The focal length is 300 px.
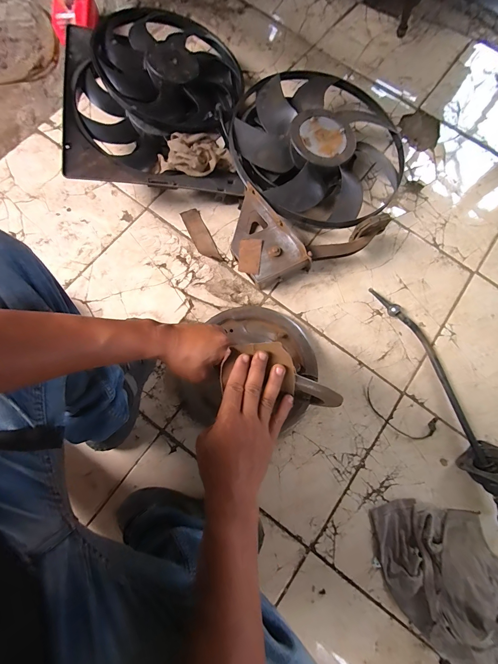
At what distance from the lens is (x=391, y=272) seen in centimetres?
77.6

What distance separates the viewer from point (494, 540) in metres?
0.635

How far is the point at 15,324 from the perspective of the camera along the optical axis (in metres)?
0.278

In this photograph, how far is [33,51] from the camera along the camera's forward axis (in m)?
0.860

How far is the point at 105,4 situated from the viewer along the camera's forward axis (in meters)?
0.875

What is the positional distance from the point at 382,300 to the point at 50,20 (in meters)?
1.219

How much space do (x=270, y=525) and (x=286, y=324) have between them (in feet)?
1.421

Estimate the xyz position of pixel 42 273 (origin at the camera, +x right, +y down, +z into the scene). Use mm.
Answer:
(-254, -72, 364)

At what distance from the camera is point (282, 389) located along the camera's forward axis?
382 mm

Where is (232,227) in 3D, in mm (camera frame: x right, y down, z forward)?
(-44, -274, 778)

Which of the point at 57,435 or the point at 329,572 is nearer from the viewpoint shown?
the point at 57,435

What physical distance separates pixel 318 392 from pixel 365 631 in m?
0.557

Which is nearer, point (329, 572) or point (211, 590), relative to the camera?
point (211, 590)

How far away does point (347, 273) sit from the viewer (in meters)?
0.770

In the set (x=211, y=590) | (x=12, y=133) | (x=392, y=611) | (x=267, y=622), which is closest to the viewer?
(x=211, y=590)

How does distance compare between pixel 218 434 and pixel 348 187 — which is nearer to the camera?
pixel 218 434

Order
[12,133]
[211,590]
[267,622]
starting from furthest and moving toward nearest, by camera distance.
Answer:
[12,133]
[267,622]
[211,590]

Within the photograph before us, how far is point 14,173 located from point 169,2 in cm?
72.1

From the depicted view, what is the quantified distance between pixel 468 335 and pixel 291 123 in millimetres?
687

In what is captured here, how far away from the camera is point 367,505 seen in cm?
64.4

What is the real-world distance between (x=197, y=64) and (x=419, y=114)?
0.649 meters

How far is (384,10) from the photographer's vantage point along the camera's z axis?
96.5cm

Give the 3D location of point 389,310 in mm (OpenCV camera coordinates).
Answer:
(351, -53, 736)
